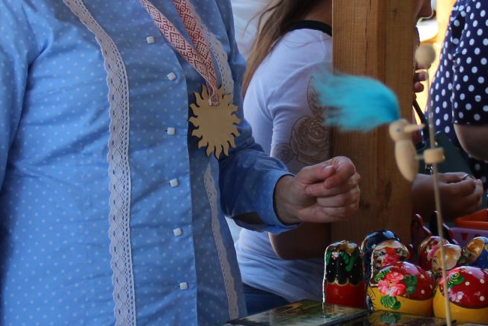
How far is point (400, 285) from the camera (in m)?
2.064
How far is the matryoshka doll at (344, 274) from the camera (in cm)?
215.4
